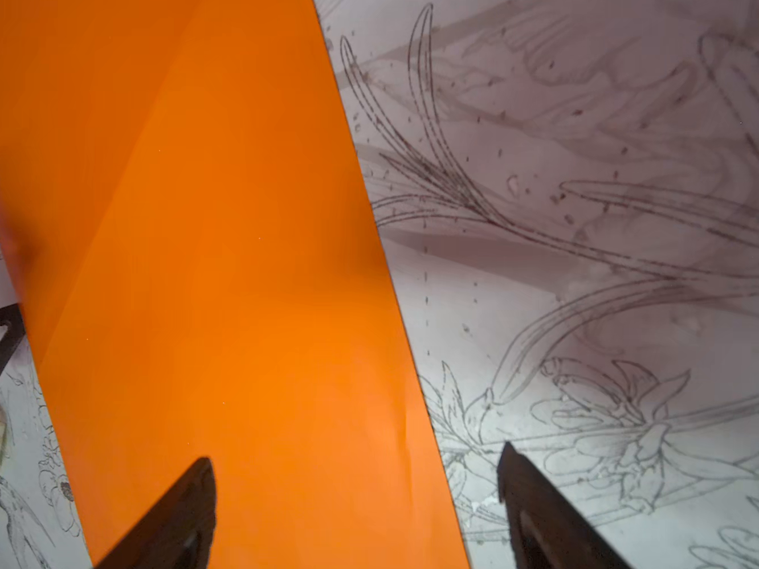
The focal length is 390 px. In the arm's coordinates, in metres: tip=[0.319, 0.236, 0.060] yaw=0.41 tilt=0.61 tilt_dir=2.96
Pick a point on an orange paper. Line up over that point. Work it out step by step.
Orange paper: pixel (134, 49)
Spot straight below the gripper: (424, 391)
Offset right in the image ≈ -0.145 m
Offset up in the image ≈ 0.131 m
Image right, in the arm's axes = (cos(yaw), sin(yaw)) = (cos(0.41), sin(0.41)) = (0.917, 0.399)
Image up, in the arm's axes = (-sin(yaw), cos(yaw)) = (-0.399, 0.917)
Move = offset right · image right + offset up · image up = -0.145 · (0.917, 0.399) + 0.131 · (-0.399, 0.917) = (-0.185, 0.062) m
Goal = tip + move = (0.319, 0.236) + (-0.185, 0.062) = (0.134, 0.298) m
Distance to move = √((-0.185)² + 0.062²) = 0.195 m
Lined up before moving (within 0.02 m)? 0.195 ≥ 0.02, so no
